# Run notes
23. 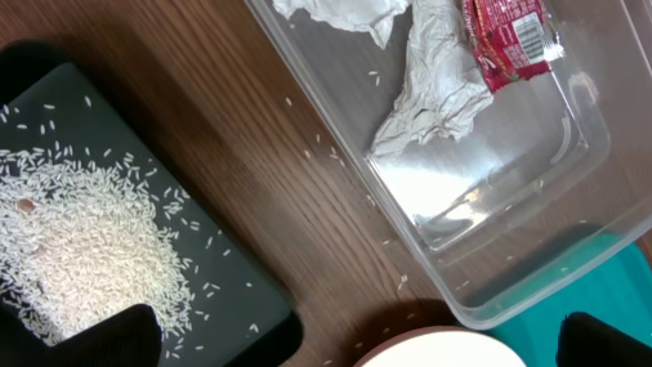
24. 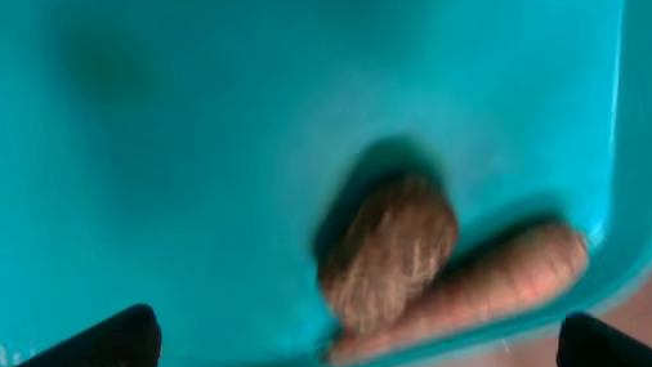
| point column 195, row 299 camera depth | 7 inches |
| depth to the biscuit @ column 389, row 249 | 5 inches |
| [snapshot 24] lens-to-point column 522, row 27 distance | 5 inches |
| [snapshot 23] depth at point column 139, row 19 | 12 inches |
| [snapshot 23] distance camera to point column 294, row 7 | 11 inches |
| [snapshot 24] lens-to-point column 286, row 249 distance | 7 inches |
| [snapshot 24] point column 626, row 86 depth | 5 inches |
